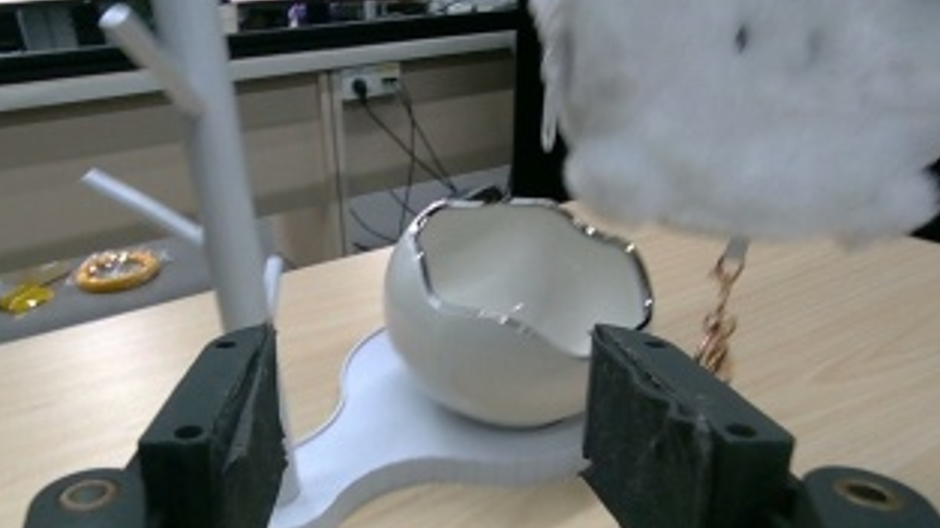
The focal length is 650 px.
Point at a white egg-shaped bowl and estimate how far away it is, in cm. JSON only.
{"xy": [506, 274], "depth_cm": 37.1}
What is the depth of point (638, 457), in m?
0.087
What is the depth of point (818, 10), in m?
0.181
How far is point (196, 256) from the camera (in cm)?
242.5
